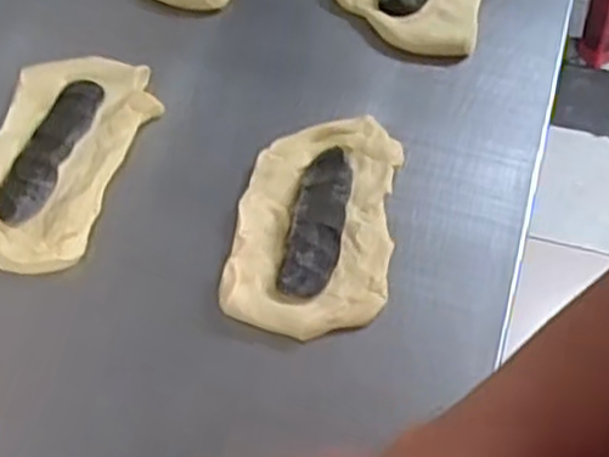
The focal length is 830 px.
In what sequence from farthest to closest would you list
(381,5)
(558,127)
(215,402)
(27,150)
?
(558,127)
(381,5)
(27,150)
(215,402)

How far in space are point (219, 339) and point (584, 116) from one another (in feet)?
4.507

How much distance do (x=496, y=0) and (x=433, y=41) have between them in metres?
0.084

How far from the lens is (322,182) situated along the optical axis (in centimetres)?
62.6

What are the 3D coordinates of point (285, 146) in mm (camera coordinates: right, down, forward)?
(-16, -66, 665)

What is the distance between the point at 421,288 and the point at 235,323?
0.456 ft

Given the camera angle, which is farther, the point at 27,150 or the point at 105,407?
the point at 27,150

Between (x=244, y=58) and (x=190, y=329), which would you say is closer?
(x=190, y=329)

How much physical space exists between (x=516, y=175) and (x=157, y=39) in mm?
339

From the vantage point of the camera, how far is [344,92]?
707mm

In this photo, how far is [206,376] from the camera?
594mm

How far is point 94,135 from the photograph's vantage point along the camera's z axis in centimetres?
68.5

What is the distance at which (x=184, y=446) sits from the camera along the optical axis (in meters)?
0.573

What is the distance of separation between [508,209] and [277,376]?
224 mm

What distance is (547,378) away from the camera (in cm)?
39.8

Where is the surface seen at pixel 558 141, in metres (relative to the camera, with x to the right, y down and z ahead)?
(0.528, -0.180, 1.714)

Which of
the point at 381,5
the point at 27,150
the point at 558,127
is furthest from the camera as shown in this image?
the point at 558,127

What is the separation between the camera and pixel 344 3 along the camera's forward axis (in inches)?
29.59

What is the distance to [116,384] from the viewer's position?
598mm

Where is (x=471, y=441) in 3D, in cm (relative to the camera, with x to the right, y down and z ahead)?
(8.3, 10.7, 41.3)

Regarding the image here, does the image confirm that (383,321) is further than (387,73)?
No

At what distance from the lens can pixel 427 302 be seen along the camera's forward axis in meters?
0.604

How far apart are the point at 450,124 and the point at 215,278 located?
0.757 ft
